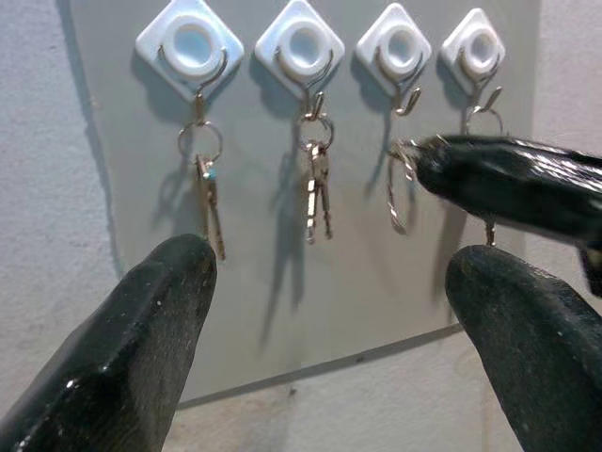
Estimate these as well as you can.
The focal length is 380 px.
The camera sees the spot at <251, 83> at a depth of 0.202 meters.
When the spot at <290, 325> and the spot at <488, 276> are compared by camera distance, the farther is the spot at <290, 325>.
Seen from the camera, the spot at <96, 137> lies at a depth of 0.185 meters.
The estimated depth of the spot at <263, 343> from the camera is 0.243 meters.
